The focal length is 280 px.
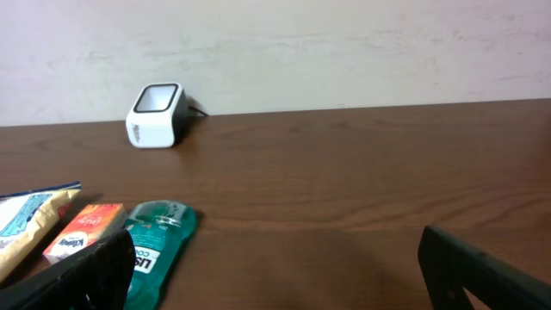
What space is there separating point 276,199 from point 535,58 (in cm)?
56.4

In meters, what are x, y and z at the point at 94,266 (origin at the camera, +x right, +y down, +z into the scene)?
(-0.046, 0.029, 0.072)

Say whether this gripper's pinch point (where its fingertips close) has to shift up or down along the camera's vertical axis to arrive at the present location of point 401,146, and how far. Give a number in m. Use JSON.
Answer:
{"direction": "up", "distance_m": 0.046}

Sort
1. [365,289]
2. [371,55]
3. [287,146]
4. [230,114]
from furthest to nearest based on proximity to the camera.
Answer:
[230,114], [371,55], [287,146], [365,289]

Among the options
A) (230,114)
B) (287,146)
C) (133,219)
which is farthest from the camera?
(230,114)

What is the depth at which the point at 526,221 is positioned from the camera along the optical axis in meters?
0.293

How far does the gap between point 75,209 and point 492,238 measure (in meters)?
0.499

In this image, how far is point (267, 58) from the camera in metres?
0.547

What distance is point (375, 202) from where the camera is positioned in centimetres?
33.9

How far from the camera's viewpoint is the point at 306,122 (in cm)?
54.4

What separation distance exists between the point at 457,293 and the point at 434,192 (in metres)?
0.304

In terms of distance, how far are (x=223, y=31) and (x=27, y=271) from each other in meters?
0.457

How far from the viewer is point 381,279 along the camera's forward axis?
25.3 centimetres

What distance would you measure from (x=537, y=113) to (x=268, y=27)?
1.684 feet

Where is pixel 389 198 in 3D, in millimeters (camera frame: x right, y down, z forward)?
(143, 55, 343)

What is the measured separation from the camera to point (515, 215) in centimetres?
30.1

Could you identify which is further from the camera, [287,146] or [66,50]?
[66,50]

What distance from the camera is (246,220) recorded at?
13.07 inches

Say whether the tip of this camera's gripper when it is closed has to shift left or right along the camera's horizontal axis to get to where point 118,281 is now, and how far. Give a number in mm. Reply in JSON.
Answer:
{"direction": "left", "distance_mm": 46}

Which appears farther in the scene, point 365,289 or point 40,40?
point 40,40

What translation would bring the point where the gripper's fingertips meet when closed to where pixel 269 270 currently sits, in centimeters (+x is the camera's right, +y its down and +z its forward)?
(-0.4, 7.9, 17.6)

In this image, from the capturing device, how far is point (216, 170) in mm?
428

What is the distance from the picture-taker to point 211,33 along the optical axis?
1.736 ft

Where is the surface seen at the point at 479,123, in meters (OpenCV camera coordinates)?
(0.361, -0.053, 0.483)

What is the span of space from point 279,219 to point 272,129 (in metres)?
0.237

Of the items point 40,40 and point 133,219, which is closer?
point 133,219

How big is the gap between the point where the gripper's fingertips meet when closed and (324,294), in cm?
18.2
